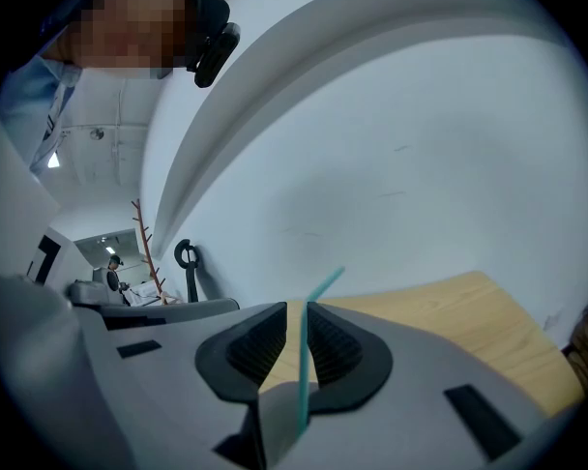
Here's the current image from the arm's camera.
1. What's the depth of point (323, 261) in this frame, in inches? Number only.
16.8
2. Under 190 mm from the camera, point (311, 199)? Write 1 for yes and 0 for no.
0
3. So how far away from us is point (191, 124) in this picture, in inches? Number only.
16.4
